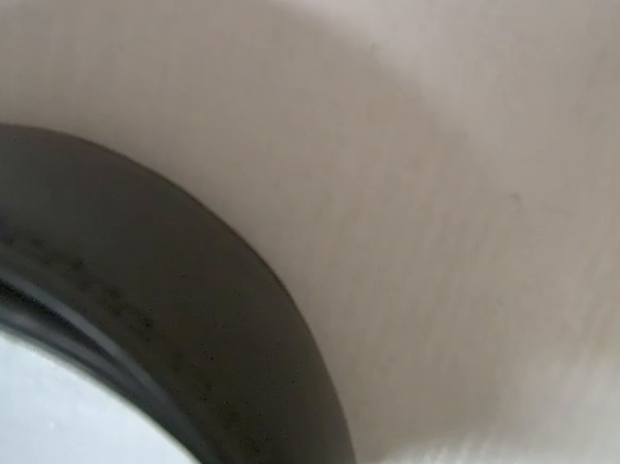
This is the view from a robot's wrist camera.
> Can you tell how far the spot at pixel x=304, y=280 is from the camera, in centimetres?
9.8 centimetres.
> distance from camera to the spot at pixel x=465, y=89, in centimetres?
The spot at pixel x=465, y=89 sits about 8.5 centimetres away.
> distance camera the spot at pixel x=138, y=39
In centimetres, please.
The camera is 8.1 centimetres from the spot at pixel x=138, y=39.
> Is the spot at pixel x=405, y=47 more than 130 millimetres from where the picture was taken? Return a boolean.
False
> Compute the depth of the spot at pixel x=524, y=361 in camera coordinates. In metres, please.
Estimated at 0.103 metres.
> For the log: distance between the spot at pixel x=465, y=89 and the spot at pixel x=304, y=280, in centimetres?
The distance is about 4.1 centimetres.
